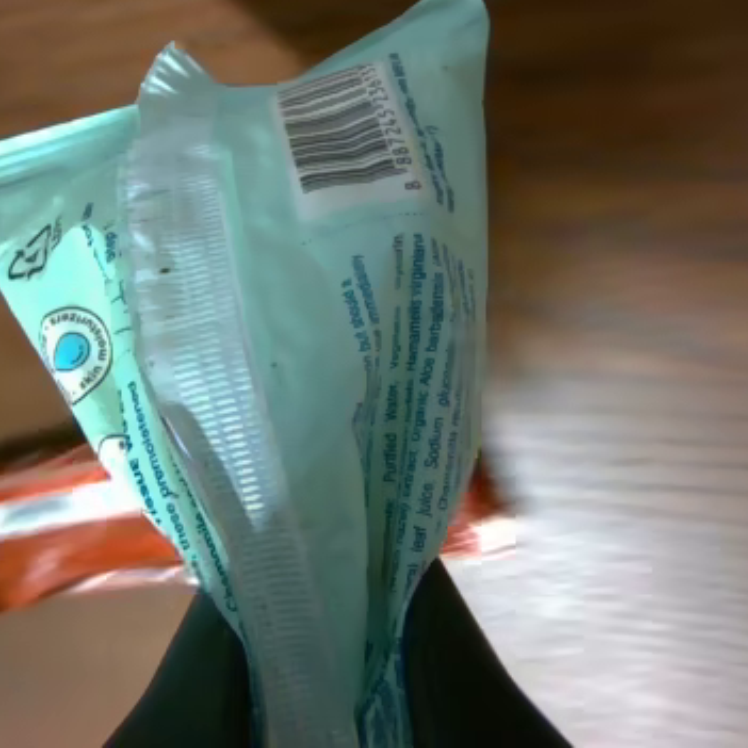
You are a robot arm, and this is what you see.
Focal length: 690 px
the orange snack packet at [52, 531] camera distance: 21 centimeters.
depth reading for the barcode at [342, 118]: 8 centimeters.
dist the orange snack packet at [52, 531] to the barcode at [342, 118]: 17 centimeters.
